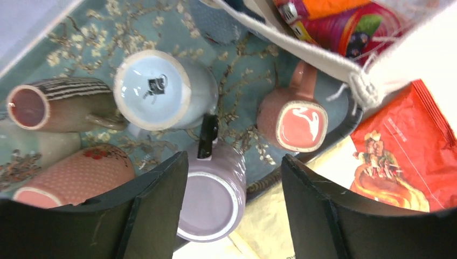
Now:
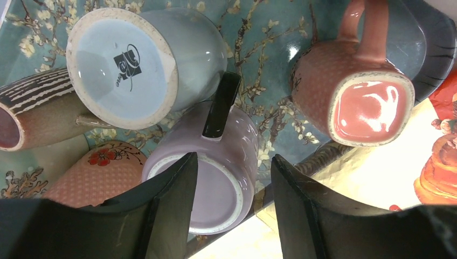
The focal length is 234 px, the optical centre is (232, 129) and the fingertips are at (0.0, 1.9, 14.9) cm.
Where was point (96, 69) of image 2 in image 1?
[135, 84]
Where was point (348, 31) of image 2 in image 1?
[296, 82]
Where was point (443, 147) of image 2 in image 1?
[361, 174]
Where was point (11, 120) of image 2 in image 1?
[41, 104]
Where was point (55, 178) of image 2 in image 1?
[47, 167]
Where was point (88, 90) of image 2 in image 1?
[123, 95]
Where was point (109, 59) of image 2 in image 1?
[145, 80]
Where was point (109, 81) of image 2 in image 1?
[140, 93]
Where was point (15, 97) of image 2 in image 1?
[49, 88]
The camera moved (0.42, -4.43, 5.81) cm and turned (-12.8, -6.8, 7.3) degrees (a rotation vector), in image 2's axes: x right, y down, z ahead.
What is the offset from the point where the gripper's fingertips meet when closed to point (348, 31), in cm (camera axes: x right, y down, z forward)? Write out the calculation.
Same point in image 1: (296, 82)
Lens distortion: small, but the point shifts too little to triangulate reliably
Estimated depth ≈ 16.5 cm
Right of the camera ≈ 8.3 cm
Down from the camera ≈ -7.0 cm
From the fingertips = (right, down, depth) - fingertips = (8.3, -7.0, 16.5) - (0.0, 1.9, 14.9) = (8.3, -8.9, 1.6) cm
Between the fingers? no
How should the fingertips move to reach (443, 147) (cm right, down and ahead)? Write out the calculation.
Same point in image 1: (361, 174)
Lens distortion: small
Without the rotation = (361, 174) rotated by (12.8, 6.8, -7.3) degrees = (400, 103)
Shift in y = 103 - 147 = -44 px
Pixels from centre = 103 - 129 = -26 px
Depth = (focal length × move down - pixels from centre × move ahead) / shift = (234 × (-4.43) - (-26) × 5.81) / (-44) = (-1036.62 - (-151.06)) / (-44) = -885.56 / (-44) = 20.1 cm
Right of the camera ≈ 18.5 cm
Down from the camera ≈ 1.6 cm
From the fingertips = (right, down, depth) - fingertips = (18.5, 1.6, 20.1) - (0.0, 1.9, 14.9) = (18.5, -0.3, 5.2) cm
Between the fingers? no
